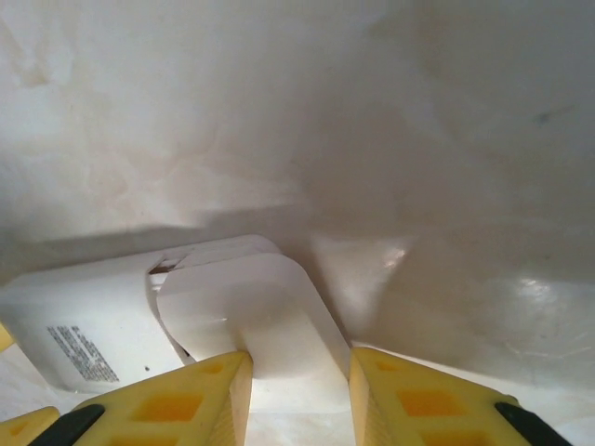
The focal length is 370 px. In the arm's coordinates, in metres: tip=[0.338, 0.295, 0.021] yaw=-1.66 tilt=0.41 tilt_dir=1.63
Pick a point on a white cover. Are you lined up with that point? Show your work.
White cover: pixel (246, 311)
Going straight down, the gripper lands at: (300, 364)
Offset right in the image ≈ -0.013 m
Offset up in the image ≈ 0.015 m
Image right, in the arm's axes = (cos(yaw), sin(yaw)) = (cos(-1.66), sin(-1.66)) = (-0.089, -0.996)
Image up, in the arm's axes = (-sin(yaw), cos(yaw)) = (0.996, -0.089)
Move = offset right × image right + offset up × image up = -0.013 × (-0.089, -0.996) + 0.015 × (0.996, -0.089) = (0.016, 0.012) m
New position = tip + move = (0.338, 0.295) + (0.016, 0.012) = (0.354, 0.307) m
Length of the move = √(0.016² + 0.012²) = 0.02000 m
Lined up (within 0.02 m)? 0.02000 ≥ 0.02, so no
